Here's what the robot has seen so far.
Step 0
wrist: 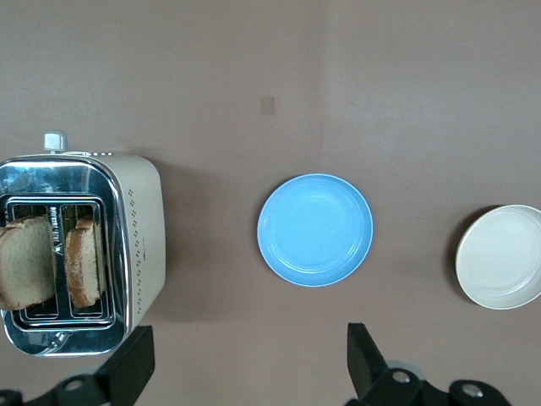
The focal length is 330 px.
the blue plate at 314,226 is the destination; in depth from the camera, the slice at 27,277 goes farther
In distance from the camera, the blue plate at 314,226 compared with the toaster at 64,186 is farther.
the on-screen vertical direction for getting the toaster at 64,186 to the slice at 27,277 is down
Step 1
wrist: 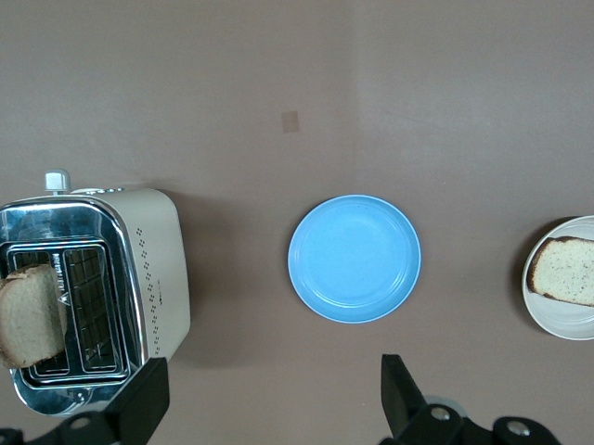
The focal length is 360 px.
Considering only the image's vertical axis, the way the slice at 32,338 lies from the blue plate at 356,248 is down.
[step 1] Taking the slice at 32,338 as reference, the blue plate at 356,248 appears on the right side in the photo.
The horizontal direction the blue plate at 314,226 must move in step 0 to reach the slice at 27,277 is left.
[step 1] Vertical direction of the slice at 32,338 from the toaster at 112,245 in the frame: down
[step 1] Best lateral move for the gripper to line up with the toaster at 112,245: left.
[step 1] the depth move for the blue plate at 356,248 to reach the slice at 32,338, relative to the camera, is closer
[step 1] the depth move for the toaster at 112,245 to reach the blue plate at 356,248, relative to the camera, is farther
